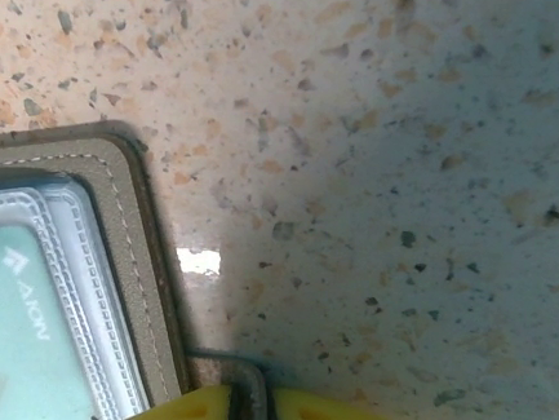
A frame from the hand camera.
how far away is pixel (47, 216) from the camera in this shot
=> Approximately 0.079 m
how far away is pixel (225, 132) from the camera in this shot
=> Approximately 0.073 m
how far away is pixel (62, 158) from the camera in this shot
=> Approximately 0.079 m
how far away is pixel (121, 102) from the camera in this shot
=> Approximately 0.075 m
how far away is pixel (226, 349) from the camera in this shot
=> Approximately 0.088 m
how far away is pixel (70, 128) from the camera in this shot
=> Approximately 0.080 m
